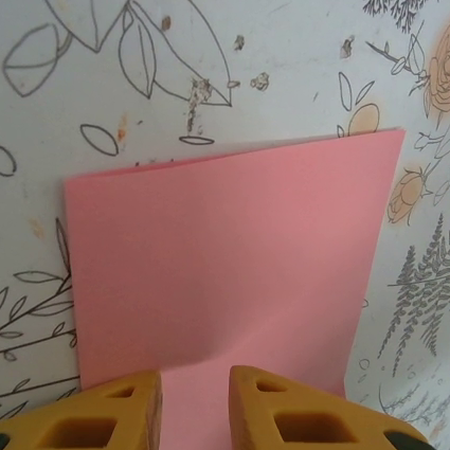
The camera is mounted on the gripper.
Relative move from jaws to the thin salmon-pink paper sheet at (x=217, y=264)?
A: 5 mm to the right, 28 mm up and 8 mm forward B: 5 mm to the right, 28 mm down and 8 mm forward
A
